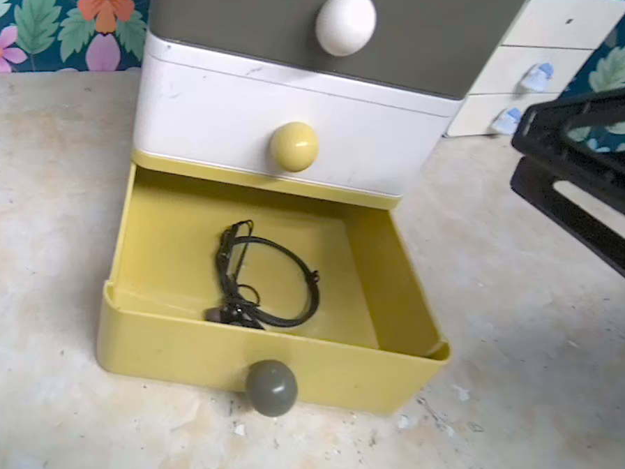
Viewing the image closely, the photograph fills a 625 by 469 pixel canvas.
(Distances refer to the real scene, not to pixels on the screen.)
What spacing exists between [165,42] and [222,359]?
0.558ft

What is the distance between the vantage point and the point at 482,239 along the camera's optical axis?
52.9 cm

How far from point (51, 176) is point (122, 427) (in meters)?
0.218

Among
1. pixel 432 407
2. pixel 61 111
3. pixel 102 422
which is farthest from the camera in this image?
pixel 61 111

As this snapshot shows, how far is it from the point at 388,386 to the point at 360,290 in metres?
0.099

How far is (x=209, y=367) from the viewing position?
262 millimetres

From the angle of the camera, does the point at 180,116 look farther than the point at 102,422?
Yes

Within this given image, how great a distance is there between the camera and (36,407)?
225 millimetres

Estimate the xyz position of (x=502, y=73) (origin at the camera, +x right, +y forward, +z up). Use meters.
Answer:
(0.205, 0.636, 0.174)

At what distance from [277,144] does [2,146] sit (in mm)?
251

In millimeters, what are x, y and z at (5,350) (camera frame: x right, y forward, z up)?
(-179, 238, -65)

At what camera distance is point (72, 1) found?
0.464 m

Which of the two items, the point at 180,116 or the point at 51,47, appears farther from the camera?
the point at 51,47

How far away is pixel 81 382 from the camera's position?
0.247 m

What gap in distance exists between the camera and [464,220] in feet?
1.779

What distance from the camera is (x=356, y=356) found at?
273 millimetres

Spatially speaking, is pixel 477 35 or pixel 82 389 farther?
pixel 477 35

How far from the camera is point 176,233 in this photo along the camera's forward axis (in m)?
0.355

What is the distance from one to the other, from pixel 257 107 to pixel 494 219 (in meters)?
0.357

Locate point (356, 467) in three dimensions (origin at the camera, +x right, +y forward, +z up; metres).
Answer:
(0.022, 0.289, -0.128)

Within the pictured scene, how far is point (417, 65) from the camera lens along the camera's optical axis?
0.295 m

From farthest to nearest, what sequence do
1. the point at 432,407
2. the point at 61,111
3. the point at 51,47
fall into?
the point at 51,47, the point at 61,111, the point at 432,407

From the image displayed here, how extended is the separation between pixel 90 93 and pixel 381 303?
13.81 inches
